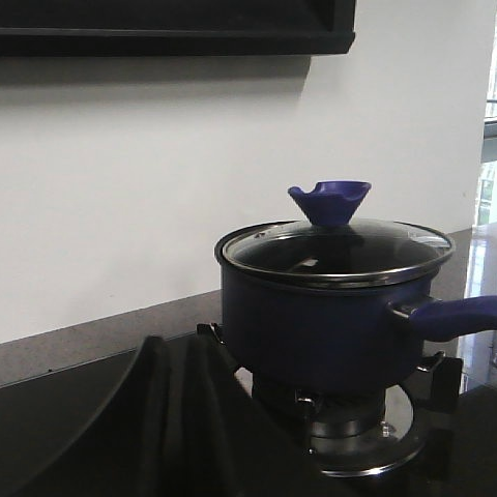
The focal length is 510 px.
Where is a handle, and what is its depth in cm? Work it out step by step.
Position in the image: (463, 314)
Opposite edges: (455, 300), (459, 336)
Size in pixels = sqrt((459 - 455)**2 + (336 - 300)**2) = 36 px
Actual size ~ 2.2 cm
Distance from the camera = focal length * actual size / size in pixels = 510 * 2.2 / 36 = 31.2 cm
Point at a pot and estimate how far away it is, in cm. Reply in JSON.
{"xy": [318, 326], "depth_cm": 34.0}
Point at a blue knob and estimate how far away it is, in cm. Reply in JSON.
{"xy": [328, 202], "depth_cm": 36.7}
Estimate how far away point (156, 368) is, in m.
0.095
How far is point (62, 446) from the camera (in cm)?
41.1
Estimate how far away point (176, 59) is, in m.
0.587
